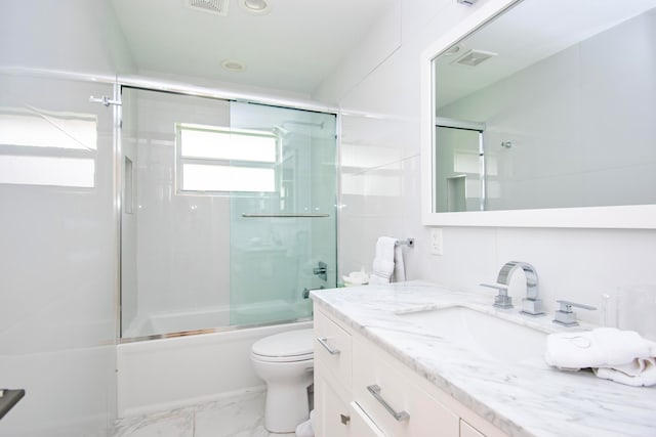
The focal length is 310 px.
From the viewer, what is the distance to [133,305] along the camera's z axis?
2.36m

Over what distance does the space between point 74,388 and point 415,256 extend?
1.51 metres

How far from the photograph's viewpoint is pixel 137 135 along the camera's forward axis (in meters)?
2.54

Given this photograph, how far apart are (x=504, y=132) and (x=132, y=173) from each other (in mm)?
2569

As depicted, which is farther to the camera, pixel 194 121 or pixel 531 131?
pixel 194 121

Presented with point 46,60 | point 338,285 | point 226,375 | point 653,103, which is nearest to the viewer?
point 653,103

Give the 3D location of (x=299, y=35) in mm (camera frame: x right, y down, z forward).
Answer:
(-193, -1255, 2104)

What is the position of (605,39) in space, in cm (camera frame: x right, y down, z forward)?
(72, -47, 80)

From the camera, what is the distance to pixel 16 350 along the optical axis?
0.79 m

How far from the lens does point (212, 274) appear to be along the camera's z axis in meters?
2.79

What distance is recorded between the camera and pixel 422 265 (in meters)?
1.46

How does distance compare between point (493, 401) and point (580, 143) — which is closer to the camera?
point (493, 401)

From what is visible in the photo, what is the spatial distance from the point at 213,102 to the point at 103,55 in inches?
44.7

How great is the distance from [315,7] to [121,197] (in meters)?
1.66

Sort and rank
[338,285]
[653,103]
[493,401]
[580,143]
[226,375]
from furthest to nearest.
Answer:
[338,285], [226,375], [580,143], [653,103], [493,401]

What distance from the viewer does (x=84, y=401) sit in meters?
1.28

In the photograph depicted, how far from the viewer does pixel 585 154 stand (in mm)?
840

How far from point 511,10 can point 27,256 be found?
1.70 metres

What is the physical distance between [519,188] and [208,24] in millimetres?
2046

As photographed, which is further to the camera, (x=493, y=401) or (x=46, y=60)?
(x=46, y=60)

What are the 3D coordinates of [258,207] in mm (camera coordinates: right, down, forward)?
(-526, -86, 2338)

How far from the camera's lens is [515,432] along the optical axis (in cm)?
42

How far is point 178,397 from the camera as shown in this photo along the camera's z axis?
1.89m
